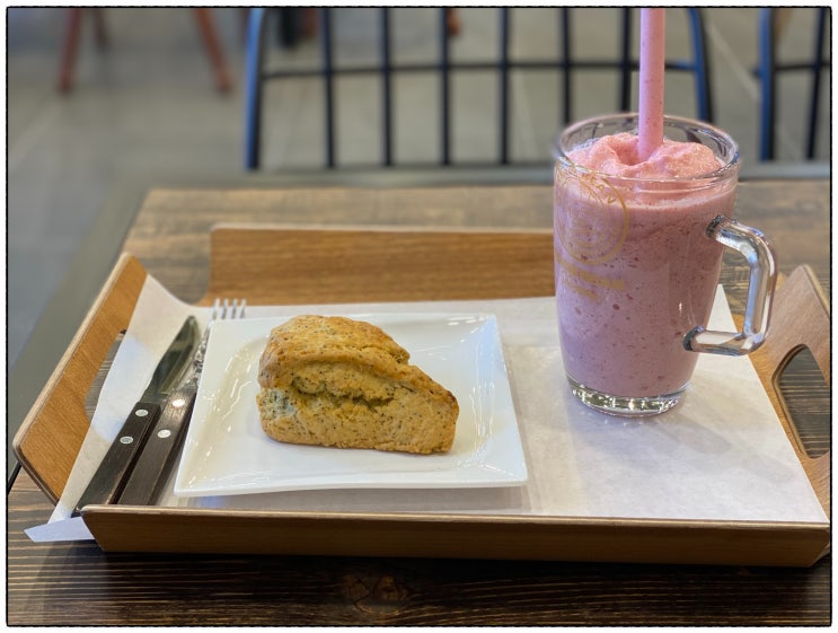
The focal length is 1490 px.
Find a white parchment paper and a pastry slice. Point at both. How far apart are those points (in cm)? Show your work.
White parchment paper: at (555, 434), depth ≈ 70.9 cm
Pastry slice: at (349, 389), depth ≈ 68.3 cm
Difference across the image ≈ 10.0 cm
Depth difference = 70.9 - 68.3 = 2.6 cm
Distance = sqrt(difference across the image^2 + depth difference^2) = sqrt(10.0^2 + 2.6^2) = 10.3 cm
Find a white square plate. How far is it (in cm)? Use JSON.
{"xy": [297, 466], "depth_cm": 67.2}
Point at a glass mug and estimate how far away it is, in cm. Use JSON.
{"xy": [649, 270], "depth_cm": 67.9}
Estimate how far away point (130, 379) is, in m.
0.744
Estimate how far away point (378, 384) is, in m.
0.685
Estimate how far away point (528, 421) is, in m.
0.720
